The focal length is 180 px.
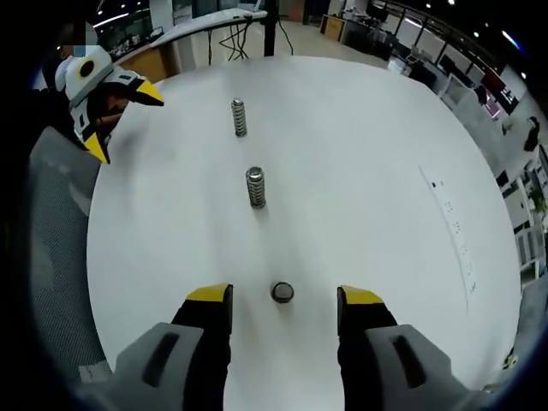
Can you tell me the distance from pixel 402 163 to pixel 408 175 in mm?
24

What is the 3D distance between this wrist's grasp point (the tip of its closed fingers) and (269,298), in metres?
0.04

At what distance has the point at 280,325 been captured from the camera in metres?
0.15

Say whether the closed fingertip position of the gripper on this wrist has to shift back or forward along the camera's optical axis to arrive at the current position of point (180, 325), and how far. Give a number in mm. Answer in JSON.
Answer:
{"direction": "back", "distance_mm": 66}

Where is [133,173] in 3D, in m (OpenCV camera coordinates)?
(-0.223, -0.054, 0.202)

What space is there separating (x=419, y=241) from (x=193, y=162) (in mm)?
324

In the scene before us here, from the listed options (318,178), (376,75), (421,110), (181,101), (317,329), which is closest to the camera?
(317,329)

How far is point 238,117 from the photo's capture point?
0.674 ft

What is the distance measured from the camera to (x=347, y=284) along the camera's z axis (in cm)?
16.8

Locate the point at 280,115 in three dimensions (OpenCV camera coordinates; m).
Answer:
(-0.001, -0.150, 0.262)

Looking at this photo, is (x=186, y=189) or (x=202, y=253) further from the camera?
(x=186, y=189)

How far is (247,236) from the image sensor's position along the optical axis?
18.2 centimetres

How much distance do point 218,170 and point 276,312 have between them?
0.17 m

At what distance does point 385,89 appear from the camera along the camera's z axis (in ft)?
1.21

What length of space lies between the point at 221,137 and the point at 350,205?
0.20 meters

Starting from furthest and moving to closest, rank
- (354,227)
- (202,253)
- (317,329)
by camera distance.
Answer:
(354,227), (202,253), (317,329)

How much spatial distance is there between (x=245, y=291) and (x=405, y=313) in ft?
0.62

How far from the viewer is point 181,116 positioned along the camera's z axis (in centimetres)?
25.3

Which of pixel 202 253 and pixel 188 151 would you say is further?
pixel 188 151

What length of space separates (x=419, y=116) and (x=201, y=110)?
20.67 inches

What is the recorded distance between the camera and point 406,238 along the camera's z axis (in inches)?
7.61

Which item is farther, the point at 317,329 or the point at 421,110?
the point at 421,110

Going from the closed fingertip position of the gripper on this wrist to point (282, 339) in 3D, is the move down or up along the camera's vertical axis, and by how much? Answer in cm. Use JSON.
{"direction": "down", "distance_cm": 6.4}

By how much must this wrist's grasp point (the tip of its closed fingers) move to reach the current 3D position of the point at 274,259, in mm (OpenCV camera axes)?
(-11, -13, 49)

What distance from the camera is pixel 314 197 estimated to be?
0.21 metres

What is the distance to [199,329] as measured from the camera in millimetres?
61

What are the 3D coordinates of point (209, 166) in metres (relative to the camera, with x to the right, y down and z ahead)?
(-0.091, -0.054, 0.213)
